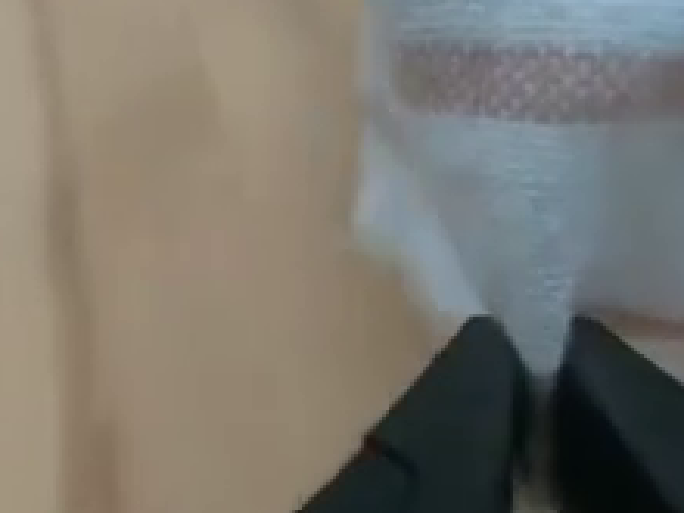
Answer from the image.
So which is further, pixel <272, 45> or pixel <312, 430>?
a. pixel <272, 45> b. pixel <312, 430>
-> a
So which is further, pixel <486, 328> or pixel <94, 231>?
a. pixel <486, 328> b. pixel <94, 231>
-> b
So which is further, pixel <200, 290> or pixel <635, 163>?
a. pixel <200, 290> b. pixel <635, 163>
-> a
